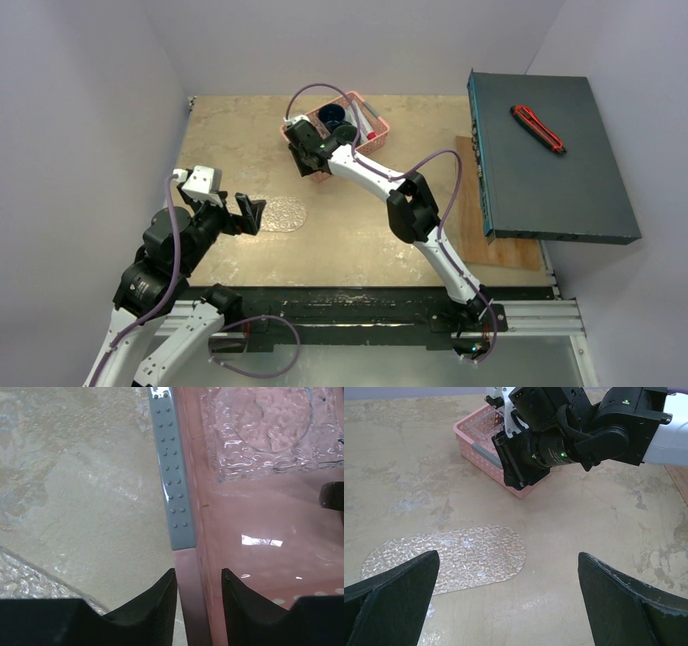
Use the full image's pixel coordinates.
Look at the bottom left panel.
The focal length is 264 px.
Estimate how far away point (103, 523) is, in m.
0.200
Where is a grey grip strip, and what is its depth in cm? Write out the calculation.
Location: (172, 479)
Opposite edges: (158, 462), (183, 458)
Span in the image = sqrt((183 - 158)**2 + (462 - 458)**2) = 25 px
True span ~ 1.1 cm
Distance from the camera = focal length * true span / span in the image = 264 * 1.1 / 25 = 11.6 cm
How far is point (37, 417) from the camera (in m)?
0.197
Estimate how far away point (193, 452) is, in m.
0.196
